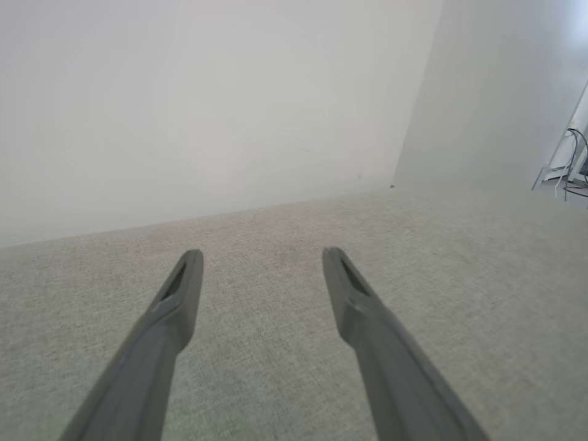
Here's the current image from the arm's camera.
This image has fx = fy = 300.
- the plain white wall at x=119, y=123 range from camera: 13.5 in.
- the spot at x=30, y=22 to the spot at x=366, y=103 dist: 19.5 in.
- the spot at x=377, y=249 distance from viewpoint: 10.5 in.
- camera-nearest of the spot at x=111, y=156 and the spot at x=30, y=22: The spot at x=30, y=22.
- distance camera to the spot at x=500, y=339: 7.5 in.
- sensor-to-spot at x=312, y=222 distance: 12.0 in.
